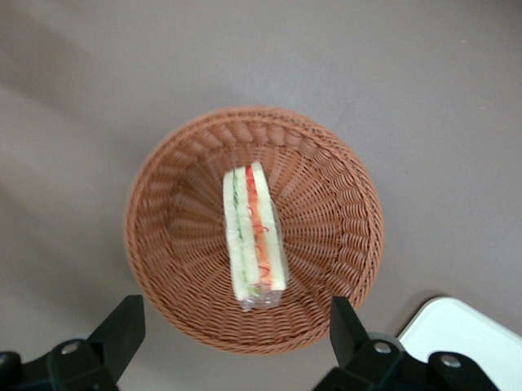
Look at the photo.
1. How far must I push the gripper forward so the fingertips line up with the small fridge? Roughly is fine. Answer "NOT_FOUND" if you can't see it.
NOT_FOUND
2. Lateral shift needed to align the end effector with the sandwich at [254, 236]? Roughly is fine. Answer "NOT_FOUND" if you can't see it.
With respect to the gripper tips, the lateral displacement of the sandwich at [254, 236] is 4mm to the right.
